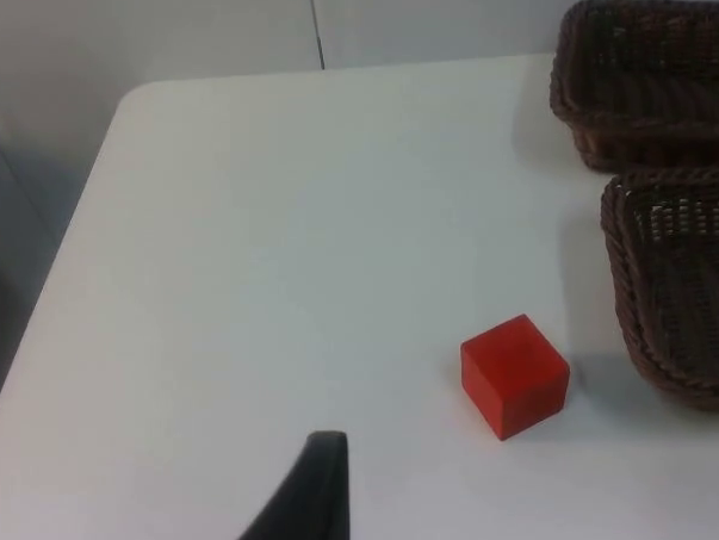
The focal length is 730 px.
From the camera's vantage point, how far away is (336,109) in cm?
72.6

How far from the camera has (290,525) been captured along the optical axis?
87mm

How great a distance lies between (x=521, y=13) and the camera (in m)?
0.72

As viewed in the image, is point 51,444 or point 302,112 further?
point 302,112

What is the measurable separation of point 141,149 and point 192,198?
0.10 meters

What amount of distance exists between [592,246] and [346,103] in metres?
0.29

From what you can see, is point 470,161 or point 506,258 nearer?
point 506,258

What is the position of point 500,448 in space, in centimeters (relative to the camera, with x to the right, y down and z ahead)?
(8.9, 11.3, 46.2)

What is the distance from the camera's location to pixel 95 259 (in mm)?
616

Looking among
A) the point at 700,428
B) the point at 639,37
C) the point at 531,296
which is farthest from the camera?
the point at 639,37

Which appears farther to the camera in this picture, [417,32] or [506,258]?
[417,32]

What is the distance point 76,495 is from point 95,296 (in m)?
0.17

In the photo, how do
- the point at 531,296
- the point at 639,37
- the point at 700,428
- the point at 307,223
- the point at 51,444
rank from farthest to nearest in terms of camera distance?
the point at 639,37
the point at 307,223
the point at 531,296
the point at 51,444
the point at 700,428

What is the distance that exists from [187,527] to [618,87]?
0.52 metres

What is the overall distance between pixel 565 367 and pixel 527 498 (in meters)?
0.08

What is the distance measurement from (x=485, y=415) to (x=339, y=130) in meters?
0.34

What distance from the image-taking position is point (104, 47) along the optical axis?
0.76 meters

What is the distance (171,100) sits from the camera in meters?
0.77

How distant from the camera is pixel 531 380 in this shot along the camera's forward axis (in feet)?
1.44

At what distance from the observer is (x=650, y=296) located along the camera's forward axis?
511 millimetres

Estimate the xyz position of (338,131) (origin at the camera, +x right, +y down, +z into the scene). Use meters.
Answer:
(-0.021, -0.132, 0.702)

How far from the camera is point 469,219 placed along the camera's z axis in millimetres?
603

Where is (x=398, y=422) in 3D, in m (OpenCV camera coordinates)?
(0.026, 0.101, 0.482)
